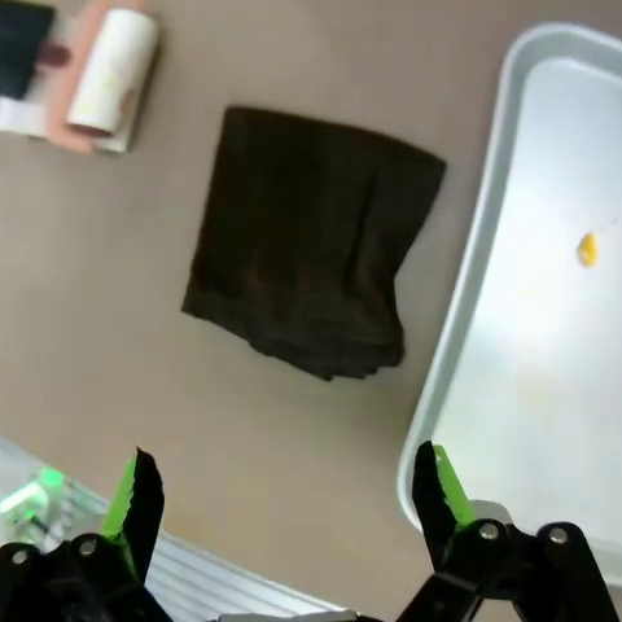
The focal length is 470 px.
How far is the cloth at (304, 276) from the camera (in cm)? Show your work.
Actual span: about 17.0 cm
Opposite edges: (286, 361), (338, 125)
Span in the image = sqrt((338 - 286)^2 + (361 - 125)^2) = 242 px
Distance = focal length * actual span / span in the image = 470 * 17.0 / 242 = 33.0 cm
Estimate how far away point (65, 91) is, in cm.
32.7
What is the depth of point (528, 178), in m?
0.27
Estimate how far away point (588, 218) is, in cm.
25.4
